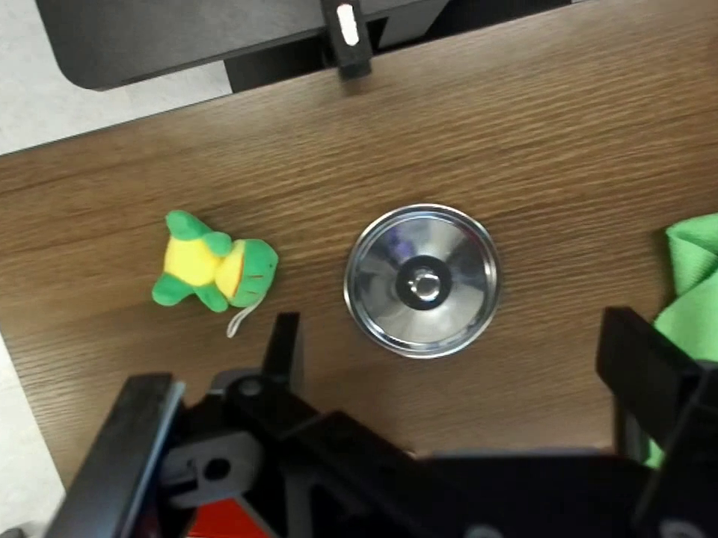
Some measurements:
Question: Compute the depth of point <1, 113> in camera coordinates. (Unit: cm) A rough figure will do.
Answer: 97cm.

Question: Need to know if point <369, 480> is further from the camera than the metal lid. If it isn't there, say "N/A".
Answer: No.

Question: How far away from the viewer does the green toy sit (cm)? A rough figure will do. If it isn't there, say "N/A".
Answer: 30cm.

